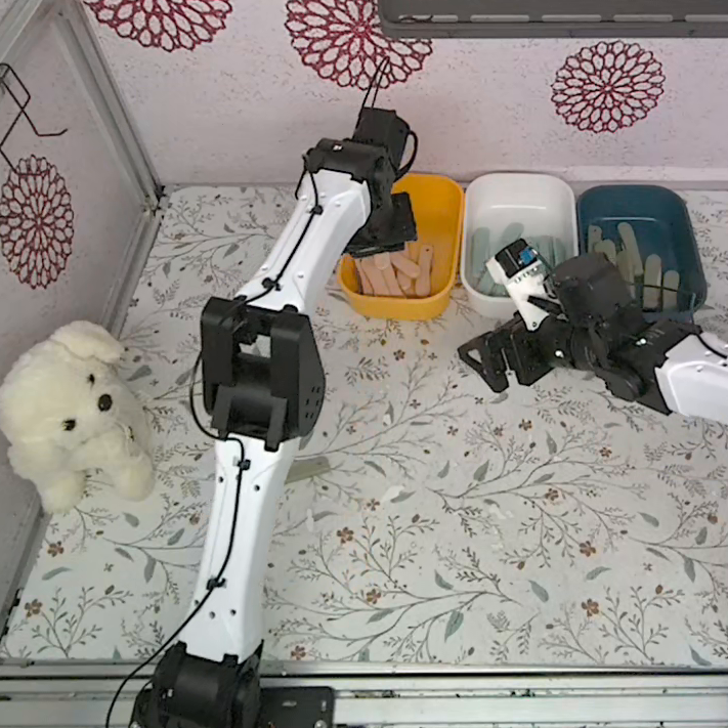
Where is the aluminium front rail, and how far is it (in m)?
(104, 722), 0.700 m
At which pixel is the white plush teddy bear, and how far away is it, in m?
(71, 413), 0.785 m
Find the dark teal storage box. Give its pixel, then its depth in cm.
(662, 218), 116.3 cm
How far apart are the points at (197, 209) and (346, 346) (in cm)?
37.3
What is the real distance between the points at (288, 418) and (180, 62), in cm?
65.7
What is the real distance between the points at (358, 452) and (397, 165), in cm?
36.0
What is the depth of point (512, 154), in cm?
124.9
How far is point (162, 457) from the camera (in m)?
0.94
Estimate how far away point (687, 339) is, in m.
0.67
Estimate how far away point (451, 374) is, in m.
1.02
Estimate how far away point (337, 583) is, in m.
0.85
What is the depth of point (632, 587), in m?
0.84
